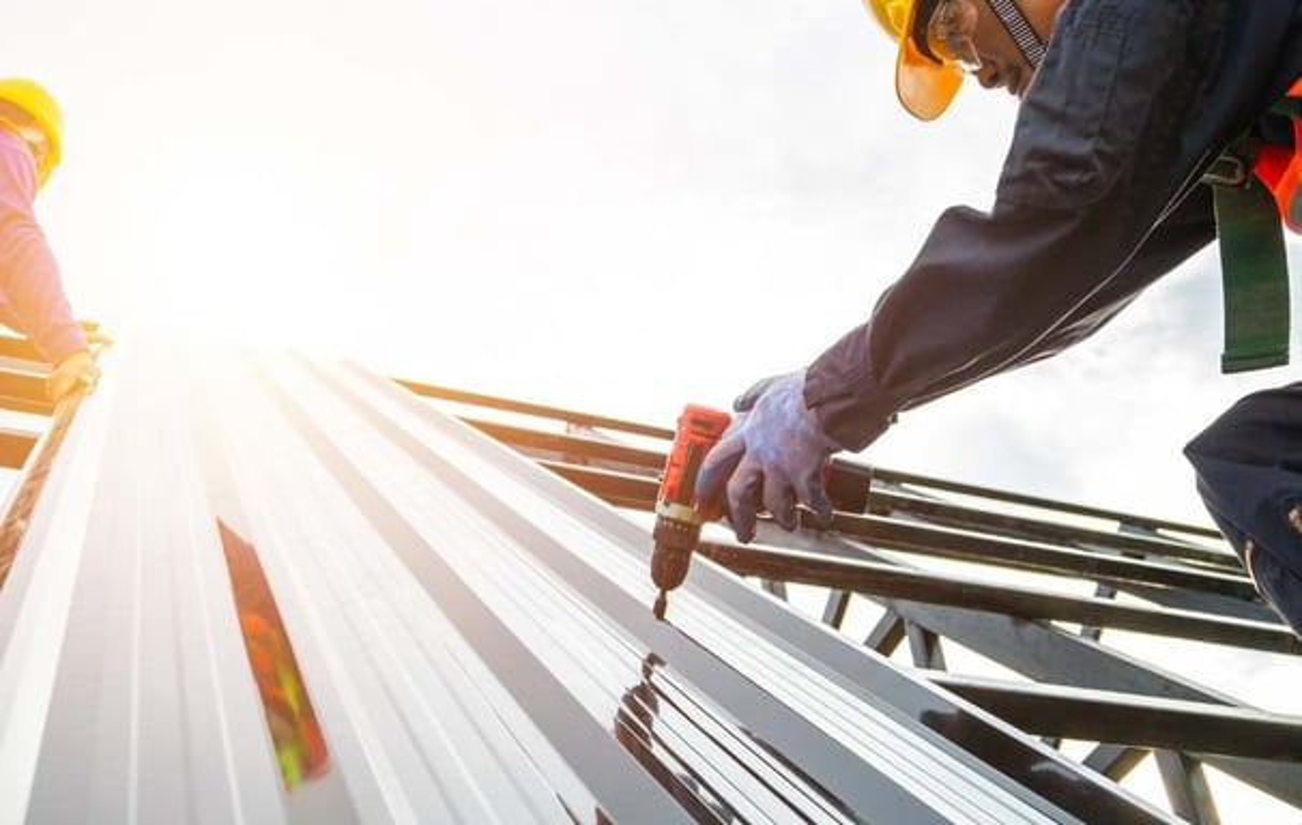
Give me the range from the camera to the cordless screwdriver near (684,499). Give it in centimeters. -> 79.8
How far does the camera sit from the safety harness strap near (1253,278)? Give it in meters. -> 0.713
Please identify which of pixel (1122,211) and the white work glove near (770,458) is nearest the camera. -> pixel (1122,211)
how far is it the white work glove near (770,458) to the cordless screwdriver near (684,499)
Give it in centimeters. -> 9.5
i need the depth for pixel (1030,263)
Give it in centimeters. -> 65.4
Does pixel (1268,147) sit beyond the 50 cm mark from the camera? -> yes
